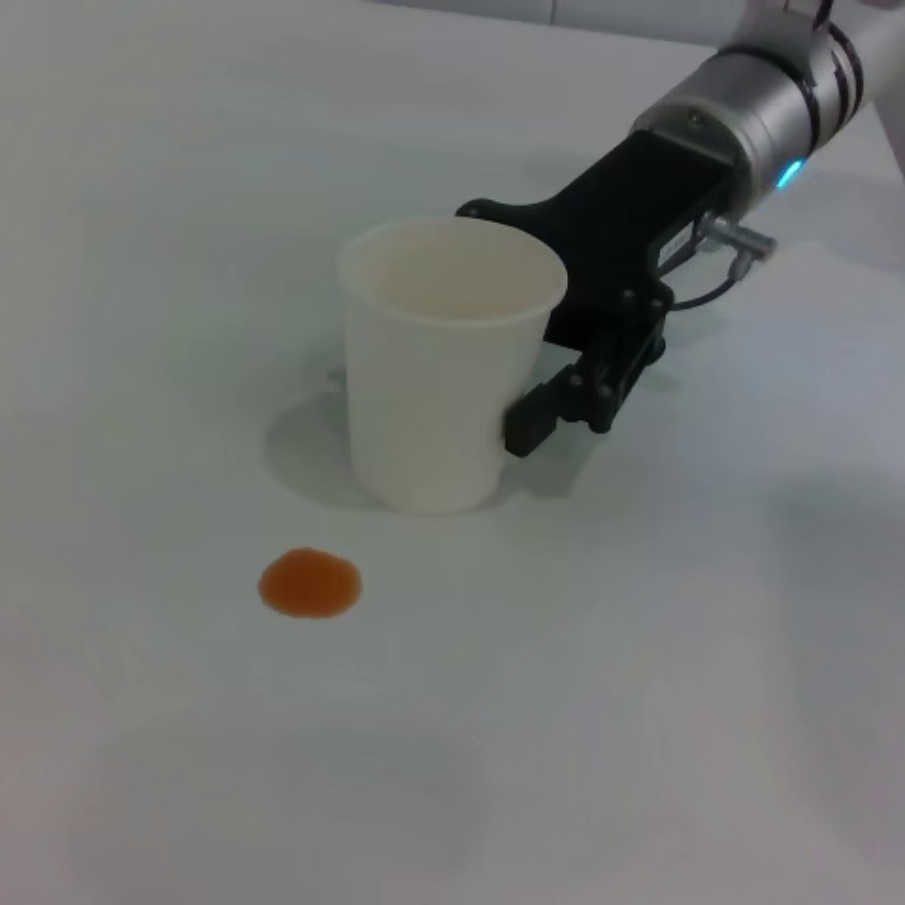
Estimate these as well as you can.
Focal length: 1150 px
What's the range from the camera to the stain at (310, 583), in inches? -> 14.1 inches
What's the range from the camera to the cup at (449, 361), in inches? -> 13.8 inches
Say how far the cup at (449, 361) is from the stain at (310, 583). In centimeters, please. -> 8.1 centimeters
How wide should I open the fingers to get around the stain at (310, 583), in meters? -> 0.032 meters
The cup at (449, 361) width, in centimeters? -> 6.0 centimeters
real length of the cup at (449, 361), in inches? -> 3.9 inches
